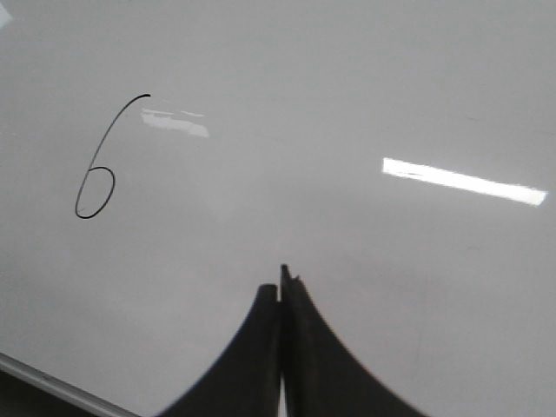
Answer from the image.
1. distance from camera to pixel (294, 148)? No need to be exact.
Somewhere near 0.38 meters.
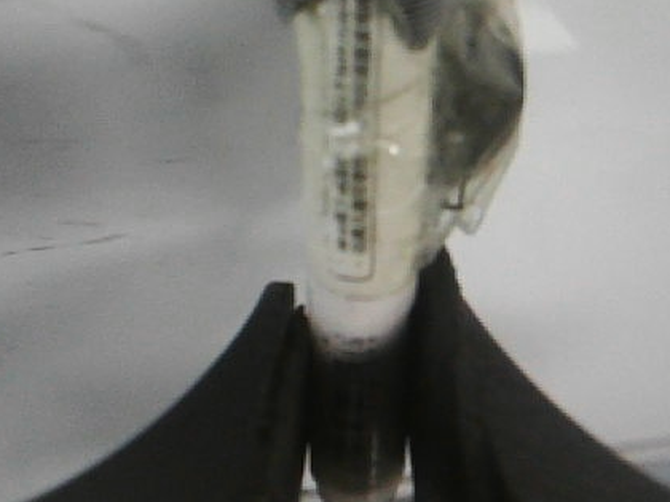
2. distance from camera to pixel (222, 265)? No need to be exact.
Somewhere near 0.19 meters.
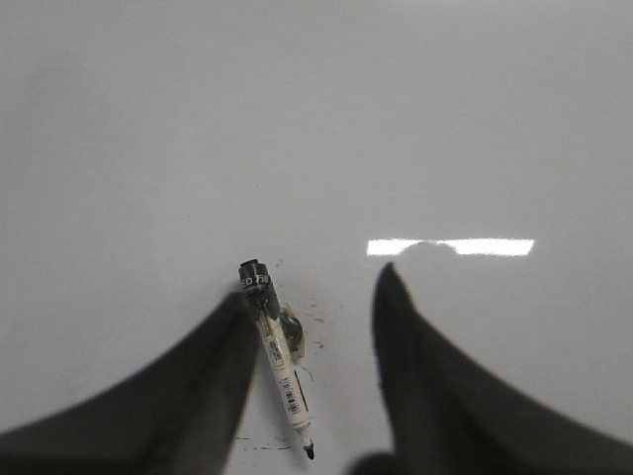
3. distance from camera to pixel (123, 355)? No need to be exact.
Somewhere near 0.36 meters.
